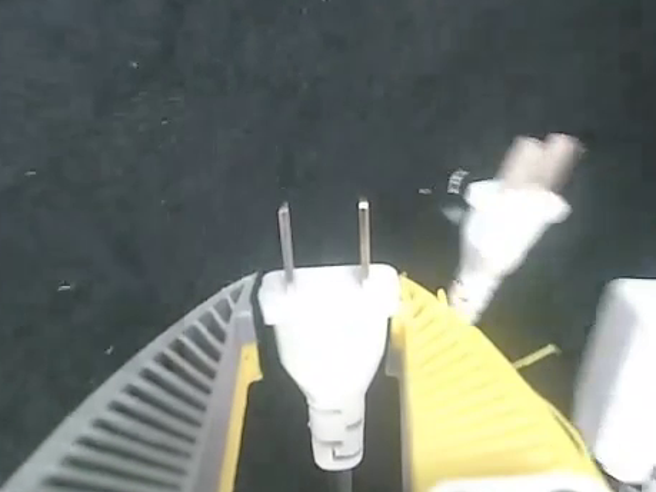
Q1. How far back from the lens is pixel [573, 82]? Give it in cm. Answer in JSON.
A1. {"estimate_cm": 14.8}

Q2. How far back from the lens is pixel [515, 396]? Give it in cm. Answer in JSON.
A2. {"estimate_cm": 9.6}

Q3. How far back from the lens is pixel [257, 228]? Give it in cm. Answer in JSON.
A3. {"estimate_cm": 16.1}

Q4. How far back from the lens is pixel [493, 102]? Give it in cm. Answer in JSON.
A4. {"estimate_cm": 15.1}

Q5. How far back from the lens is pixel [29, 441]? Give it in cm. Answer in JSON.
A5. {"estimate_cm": 18.5}

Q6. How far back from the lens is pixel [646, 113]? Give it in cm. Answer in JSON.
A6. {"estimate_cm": 15.2}

